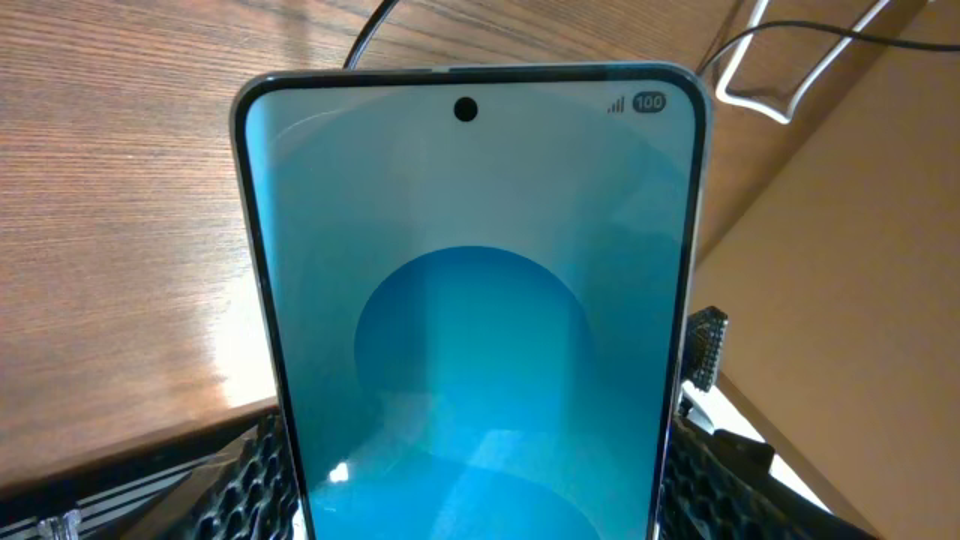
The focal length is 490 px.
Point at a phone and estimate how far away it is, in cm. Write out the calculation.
Position in the image: (471, 195)
Edges: (263, 300), (684, 300)
Size in the image = 684 - 263 = 421 px
Actual size ≈ 7.1 cm
Distance from the camera = focal length * actual size / size in the image = 490 * 7.1 / 421 = 8.3 cm
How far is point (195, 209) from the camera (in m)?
0.246
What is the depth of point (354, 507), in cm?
9.5
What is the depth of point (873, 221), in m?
0.681
